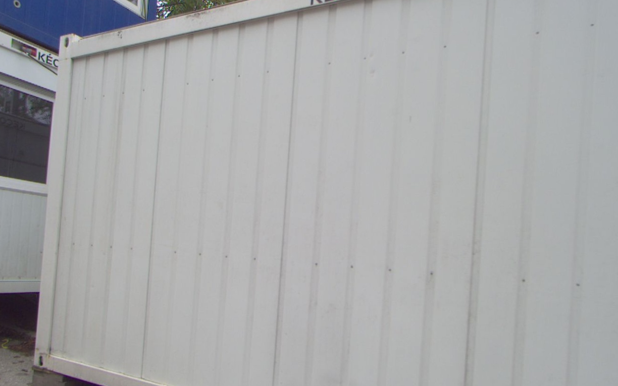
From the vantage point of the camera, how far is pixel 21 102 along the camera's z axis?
814cm

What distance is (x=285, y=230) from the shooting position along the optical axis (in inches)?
124

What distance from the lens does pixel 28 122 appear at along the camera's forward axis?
8382 mm

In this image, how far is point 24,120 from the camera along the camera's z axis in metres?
8.52

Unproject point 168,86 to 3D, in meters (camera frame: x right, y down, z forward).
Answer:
(-1.06, -0.75, 3.78)

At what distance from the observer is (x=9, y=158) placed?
7435mm

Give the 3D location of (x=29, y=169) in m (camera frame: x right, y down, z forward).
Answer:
(-4.38, -0.32, 7.70)

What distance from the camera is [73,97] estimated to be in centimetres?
432

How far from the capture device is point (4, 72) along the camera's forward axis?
18.1ft

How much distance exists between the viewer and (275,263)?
315 cm

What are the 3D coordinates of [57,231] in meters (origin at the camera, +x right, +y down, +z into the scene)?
(-2.18, 0.32, 4.22)

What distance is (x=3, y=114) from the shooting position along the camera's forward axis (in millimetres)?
8741
